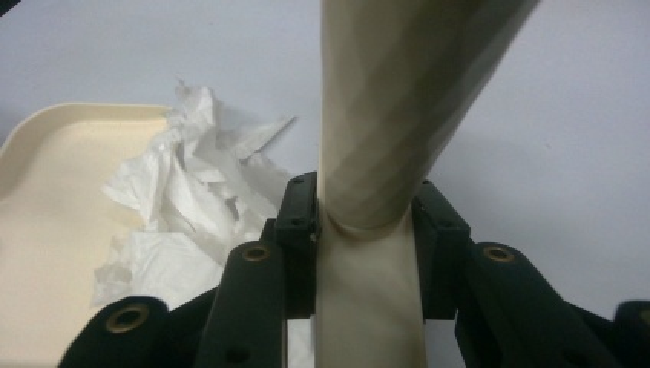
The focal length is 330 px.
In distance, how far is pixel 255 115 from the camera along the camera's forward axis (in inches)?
9.56

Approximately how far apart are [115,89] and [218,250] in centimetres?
20.4

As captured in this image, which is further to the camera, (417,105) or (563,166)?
(563,166)

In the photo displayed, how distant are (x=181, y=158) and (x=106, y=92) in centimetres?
16.7

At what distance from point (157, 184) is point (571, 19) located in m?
0.302

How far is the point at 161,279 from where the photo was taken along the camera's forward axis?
0.487ft

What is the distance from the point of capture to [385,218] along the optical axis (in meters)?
0.081

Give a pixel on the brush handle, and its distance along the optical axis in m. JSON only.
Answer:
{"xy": [384, 154], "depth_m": 0.057}

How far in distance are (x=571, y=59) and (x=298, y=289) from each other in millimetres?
246

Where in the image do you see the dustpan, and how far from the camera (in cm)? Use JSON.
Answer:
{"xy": [52, 230], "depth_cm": 22.2}

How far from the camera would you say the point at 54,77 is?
12.21 inches

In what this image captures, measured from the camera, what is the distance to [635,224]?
0.164m

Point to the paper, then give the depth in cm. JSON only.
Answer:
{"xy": [190, 200], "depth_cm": 18.6}

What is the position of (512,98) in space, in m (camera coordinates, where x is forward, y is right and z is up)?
(0.213, 0.122, 0.055)

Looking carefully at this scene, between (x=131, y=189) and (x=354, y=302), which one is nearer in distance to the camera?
(x=354, y=302)

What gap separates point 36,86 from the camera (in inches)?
12.11

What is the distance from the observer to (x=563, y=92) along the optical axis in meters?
0.209

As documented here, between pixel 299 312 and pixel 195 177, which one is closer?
pixel 299 312

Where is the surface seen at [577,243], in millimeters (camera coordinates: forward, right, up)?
(165, 127, -29)

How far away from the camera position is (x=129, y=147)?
0.807ft
